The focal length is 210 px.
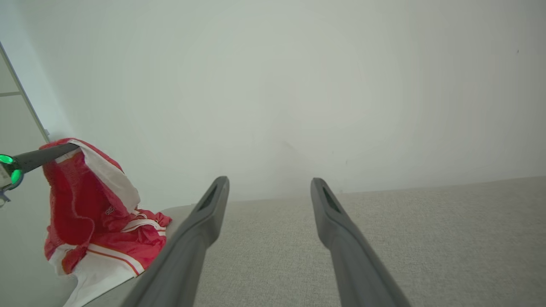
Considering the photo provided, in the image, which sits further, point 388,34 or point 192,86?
point 192,86

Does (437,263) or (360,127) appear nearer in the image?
(437,263)

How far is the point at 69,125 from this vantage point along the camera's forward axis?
0.812 m

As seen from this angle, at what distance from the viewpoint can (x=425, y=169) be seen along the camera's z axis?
536 mm

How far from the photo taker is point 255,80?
60.3cm

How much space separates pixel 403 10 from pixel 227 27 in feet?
1.424

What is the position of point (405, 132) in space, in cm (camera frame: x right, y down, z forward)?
(33.3, -9.3, 52.1)

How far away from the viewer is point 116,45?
2.295 ft

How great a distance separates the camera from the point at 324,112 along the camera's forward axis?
1.871ft

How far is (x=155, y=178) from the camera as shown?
0.886m

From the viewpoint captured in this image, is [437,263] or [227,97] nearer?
[437,263]

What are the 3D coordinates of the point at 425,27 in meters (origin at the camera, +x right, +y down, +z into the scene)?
(0.331, -0.308, 0.438)

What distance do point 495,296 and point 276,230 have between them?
0.268m

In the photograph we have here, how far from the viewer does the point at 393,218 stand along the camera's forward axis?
306 mm

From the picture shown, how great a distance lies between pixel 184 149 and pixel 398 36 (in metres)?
0.726

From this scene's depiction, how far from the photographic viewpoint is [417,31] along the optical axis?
1.461 feet

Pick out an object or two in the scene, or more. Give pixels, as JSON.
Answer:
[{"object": "garment", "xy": [91, 204]}]

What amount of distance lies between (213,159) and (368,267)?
0.732 meters
